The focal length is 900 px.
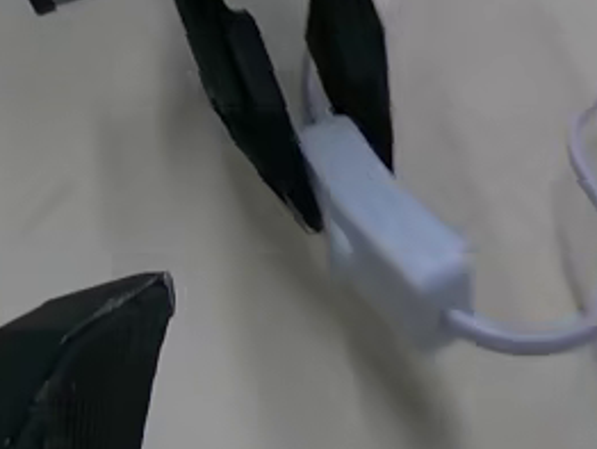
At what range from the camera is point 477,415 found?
0.239m

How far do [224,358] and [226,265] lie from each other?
0.096ft

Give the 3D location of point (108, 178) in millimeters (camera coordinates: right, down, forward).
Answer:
(-56, -14, 275)

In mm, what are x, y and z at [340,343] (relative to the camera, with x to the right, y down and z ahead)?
(12, 33, 249)

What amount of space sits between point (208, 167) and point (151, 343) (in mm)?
184

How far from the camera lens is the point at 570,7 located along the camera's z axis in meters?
0.330

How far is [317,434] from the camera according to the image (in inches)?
9.20

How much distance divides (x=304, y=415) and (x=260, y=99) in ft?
0.283

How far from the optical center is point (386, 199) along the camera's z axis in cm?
18.3

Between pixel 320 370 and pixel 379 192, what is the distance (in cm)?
7.6

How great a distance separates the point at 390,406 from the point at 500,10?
0.163m

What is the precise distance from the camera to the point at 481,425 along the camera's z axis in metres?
0.238

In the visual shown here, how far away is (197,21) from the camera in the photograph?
0.205 metres

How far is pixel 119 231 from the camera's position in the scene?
26.5cm

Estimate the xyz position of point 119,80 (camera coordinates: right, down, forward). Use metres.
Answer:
(-0.057, -0.046, 0.297)

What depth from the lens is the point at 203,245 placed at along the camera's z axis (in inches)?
10.40

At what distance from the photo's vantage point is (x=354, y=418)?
0.777ft
